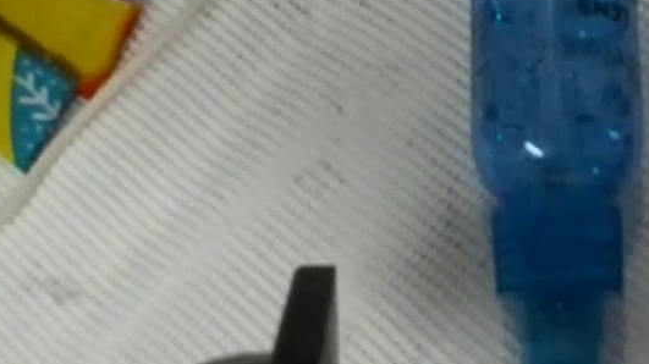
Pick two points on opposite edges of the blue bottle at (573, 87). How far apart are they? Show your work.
Real size ≈ 3.0 cm
Opposite edges: (473, 87), (639, 87)
Apparent size = 639 - 473 = 166 px
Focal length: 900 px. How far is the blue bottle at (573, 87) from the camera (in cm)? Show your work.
Distance from the camera = focal length · real size / apparent size = 900 · 3.0 / 166 = 16.3 cm
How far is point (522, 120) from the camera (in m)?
0.16
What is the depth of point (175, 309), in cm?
19.0
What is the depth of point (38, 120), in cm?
20.2
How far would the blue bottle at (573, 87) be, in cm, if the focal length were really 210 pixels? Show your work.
Distance from the camera = focal length · real size / apparent size = 210 · 3.0 / 166 = 3.8 cm
